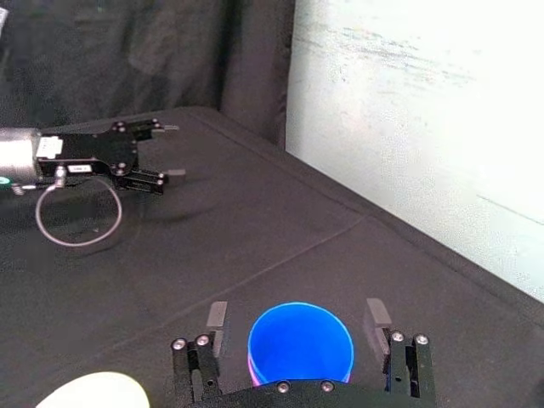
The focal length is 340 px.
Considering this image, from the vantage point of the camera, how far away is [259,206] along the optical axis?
0.49 meters

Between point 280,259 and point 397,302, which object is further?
point 280,259

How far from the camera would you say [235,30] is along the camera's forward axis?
32.11 inches

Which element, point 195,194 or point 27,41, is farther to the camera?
point 27,41

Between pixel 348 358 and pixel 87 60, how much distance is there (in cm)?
75.3

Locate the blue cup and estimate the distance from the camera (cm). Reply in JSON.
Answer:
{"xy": [299, 344], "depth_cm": 24.9}

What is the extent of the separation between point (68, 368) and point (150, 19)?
693 millimetres

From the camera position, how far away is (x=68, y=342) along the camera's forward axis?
0.29 meters

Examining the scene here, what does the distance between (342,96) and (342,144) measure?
12.2 cm

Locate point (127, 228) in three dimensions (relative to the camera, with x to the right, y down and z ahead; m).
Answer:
(-0.191, 0.024, 0.431)

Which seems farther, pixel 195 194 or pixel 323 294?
pixel 195 194

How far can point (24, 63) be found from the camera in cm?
63.4

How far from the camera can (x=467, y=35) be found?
567 millimetres

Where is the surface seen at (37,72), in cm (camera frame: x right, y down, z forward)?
(-46.5, -26.8, 65.0)

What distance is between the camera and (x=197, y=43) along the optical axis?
0.78m

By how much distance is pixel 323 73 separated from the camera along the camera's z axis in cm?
87.8

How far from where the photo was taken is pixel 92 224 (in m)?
0.43

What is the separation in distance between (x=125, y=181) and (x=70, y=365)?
184 mm
